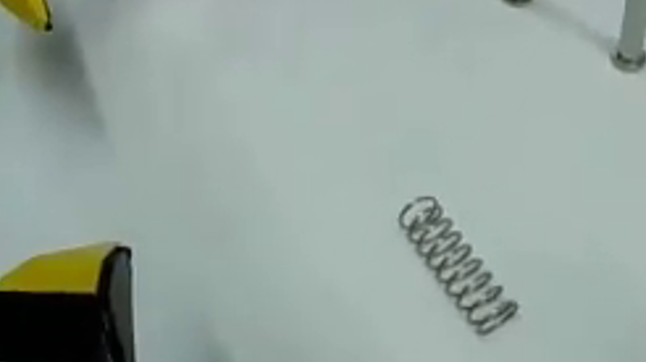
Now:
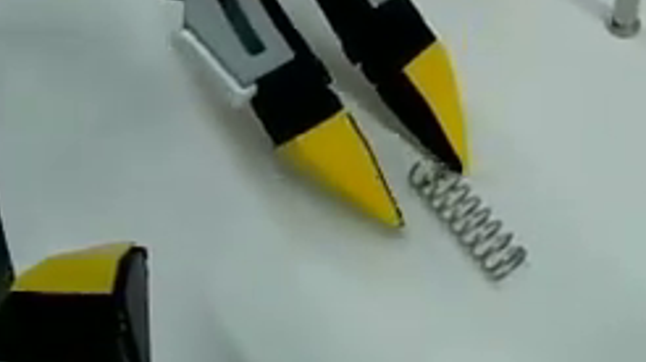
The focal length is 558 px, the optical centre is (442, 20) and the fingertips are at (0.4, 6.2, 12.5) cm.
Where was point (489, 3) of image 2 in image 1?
[489, 35]
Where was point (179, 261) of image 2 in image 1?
[168, 277]
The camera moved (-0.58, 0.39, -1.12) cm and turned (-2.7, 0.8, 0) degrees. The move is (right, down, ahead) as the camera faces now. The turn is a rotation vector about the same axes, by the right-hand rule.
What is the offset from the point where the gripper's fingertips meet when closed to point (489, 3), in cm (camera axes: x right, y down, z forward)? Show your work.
Same point in image 1: (489, 35)
Lens distortion: small
With the camera's turn undone = (489, 35) rotated by (2.7, -0.8, 0) degrees = (481, 9)
Disparity in x = 481 - 489 = -8 px, too small to triangulate
Depth ≈ 28.1 cm
Right of the camera = (x - centre x) · depth / focal length = (489 - 442) · 28.1 / 558 = 2.4 cm
Down from the camera = (y - centre y) · depth / focal length = (3 - 20) · 28.1 / 558 = -0.9 cm
Offset = (right, down, depth) - fingertips = (2.4, -0.9, 28.1) - (0.4, 6.2, 12.5) = (2.0, -7.1, 15.6) cm
Between the fingers? no
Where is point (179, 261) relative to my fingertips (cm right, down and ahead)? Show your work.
Same point in image 1: (168, 277)
Lens distortion: too large to triangulate
Depth ≈ 18.4 cm
Right of the camera ≈ -10.1 cm
Down from the camera ≈ 9.3 cm
Offset = (right, down, depth) - fingertips = (-10.1, 9.3, 18.4) - (0.4, 6.2, 12.5) = (-10.5, 3.1, 5.9) cm
Between the fingers? no
